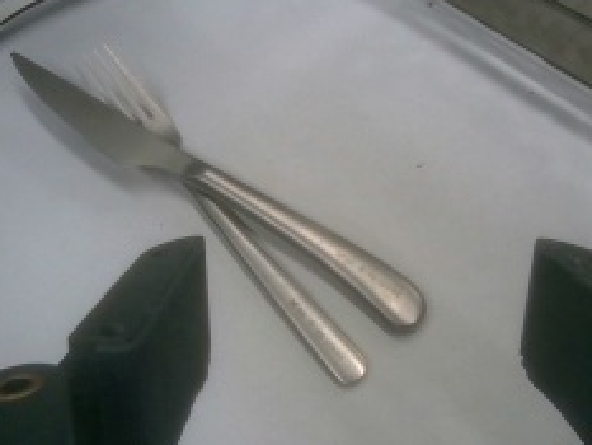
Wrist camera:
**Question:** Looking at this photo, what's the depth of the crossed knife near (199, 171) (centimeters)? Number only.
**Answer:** 23.6

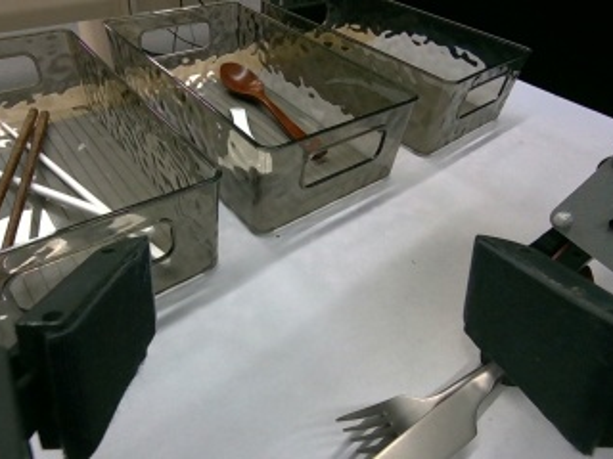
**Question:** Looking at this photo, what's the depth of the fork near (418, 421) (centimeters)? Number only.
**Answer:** 21.8

